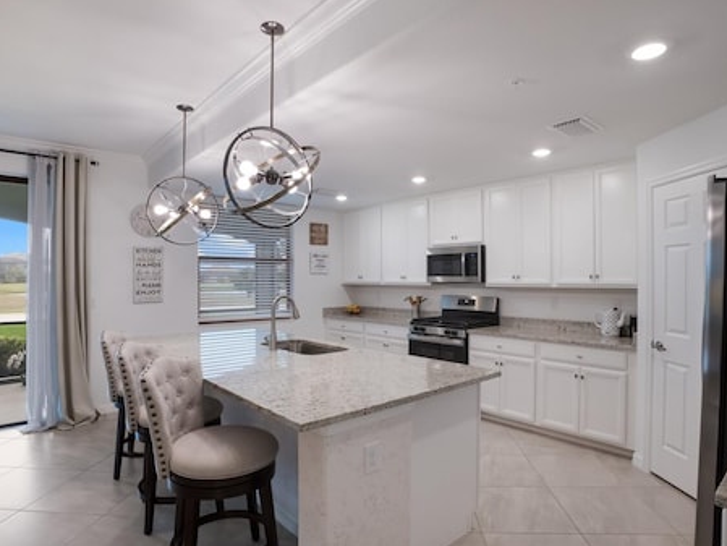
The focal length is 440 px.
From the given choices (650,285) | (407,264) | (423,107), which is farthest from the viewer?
(407,264)

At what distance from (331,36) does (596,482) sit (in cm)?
321

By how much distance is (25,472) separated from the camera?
316 centimetres

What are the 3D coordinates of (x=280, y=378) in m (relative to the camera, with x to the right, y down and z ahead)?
(-0.41, 0.52, 2.20)

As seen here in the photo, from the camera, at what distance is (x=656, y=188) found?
9.91 ft

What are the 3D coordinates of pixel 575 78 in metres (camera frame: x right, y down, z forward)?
(1.04, -0.96, 2.16)

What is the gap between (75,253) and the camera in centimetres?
415

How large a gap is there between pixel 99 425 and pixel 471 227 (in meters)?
4.09

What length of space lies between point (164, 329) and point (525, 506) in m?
3.85

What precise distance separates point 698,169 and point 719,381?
1874 mm

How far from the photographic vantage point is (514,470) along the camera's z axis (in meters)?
3.17

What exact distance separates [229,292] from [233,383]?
3.56m

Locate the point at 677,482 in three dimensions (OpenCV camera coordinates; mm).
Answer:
(2041, 1356, 2832)

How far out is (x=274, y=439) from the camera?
2055mm

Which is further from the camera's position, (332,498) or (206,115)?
(206,115)

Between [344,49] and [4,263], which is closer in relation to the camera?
[344,49]

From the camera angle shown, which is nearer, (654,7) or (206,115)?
(654,7)

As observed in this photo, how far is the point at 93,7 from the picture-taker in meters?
2.04

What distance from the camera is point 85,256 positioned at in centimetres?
422

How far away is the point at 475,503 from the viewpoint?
240 centimetres

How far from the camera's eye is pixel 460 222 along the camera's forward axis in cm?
485

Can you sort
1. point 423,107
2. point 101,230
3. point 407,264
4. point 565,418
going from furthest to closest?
point 407,264 → point 101,230 → point 565,418 → point 423,107

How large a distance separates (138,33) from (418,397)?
2224 millimetres
